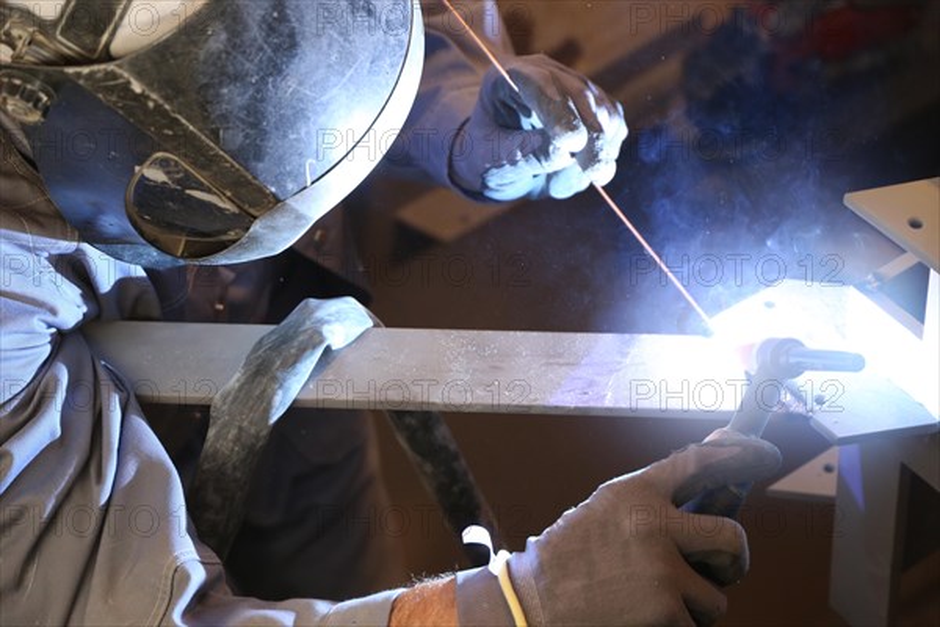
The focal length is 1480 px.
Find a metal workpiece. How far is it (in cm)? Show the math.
Pixel: (445, 369)
Edges: (102, 359), (746, 383)
Span in pixels = √((746 - 102)² + (383 - 359)²) = 644 px
Physical span ≈ 52.3 cm
Distance from the camera = focal length × physical span / span in pixels = 1480 × 52.3 / 644 = 120.2 cm
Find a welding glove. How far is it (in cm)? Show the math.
Pixel: (538, 134)
Edges: (450, 159), (622, 110)
Span in pixels = √((622 - 450)² + (159 - 110)²) = 179 px
Physical span ≈ 15.9 cm
Distance from the camera = focal length × physical span / span in pixels = 1480 × 15.9 / 179 = 131.5 cm
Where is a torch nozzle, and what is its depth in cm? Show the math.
Pixel: (801, 359)
Edges: (754, 358), (864, 362)
Span in pixels = √((864 - 754)² + (362 - 358)²) = 110 px
Physical span ≈ 7.6 cm
Distance from the camera = focal length × physical span / span in pixels = 1480 × 7.6 / 110 = 102.3 cm
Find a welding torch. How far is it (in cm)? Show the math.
Pixel: (766, 402)
Edges: (699, 513), (806, 347)
Span in pixels = √((806 - 699)² + (513 - 347)²) = 197 px
Physical span ≈ 13.8 cm
Distance from the camera = focal length × physical span / span in pixels = 1480 × 13.8 / 197 = 103.7 cm
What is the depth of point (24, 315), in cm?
109.0
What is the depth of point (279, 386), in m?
1.160
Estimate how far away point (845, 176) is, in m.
1.496
